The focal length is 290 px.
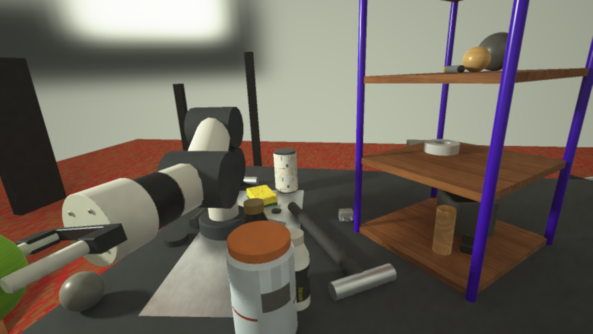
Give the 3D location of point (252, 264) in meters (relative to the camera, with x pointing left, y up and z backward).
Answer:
(0.049, -0.109, -0.326)

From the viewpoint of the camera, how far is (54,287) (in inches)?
68.45

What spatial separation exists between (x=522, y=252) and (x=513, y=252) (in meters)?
0.02

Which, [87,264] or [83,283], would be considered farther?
[87,264]

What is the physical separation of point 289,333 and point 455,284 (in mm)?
272

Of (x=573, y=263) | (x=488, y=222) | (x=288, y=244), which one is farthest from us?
(x=573, y=263)

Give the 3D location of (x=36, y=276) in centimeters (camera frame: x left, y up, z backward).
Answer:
(18.5, -7.8, -20.8)

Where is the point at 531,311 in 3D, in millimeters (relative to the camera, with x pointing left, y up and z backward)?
(-331, -204, -412)

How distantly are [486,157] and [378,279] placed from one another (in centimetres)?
31.7

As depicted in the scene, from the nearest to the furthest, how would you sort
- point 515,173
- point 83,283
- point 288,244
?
1. point 288,244
2. point 83,283
3. point 515,173

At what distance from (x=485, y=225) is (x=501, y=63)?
30.6 centimetres

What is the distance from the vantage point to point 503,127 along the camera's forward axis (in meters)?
0.35

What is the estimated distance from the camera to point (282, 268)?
0.34m

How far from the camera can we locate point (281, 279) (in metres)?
0.34

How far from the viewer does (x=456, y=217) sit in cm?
56.9

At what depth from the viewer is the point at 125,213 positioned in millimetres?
289

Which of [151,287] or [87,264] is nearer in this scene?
[151,287]

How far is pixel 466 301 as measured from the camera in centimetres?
43.4

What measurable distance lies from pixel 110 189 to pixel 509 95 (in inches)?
17.89

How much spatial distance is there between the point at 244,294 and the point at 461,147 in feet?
1.78

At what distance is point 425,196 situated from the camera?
80.0 centimetres

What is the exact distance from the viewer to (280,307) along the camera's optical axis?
0.35m
